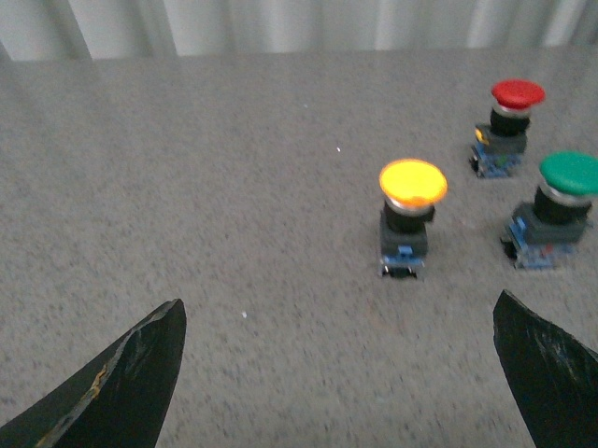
Query: Estimate how far from the lens the yellow button is. Report lengths in inches. No need to be exact. Tell me briefly.
Result: Depth: 9 inches.
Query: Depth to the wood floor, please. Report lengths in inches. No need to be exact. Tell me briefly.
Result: The camera can't see the wood floor from here.
Query: For the log: distance between the spot at pixel (360, 344) and the spot at pixel (562, 318) in inches? No need to be exact. Tell me briefly.
Result: They're about 5 inches apart.
Query: What distance separates the spot at pixel (277, 370) from the camera in inches? No need to be exact. Tell me briefly.
Result: Its depth is about 8 inches.
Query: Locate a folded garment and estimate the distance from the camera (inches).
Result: This image doesn't seem to have a folded garment in it.
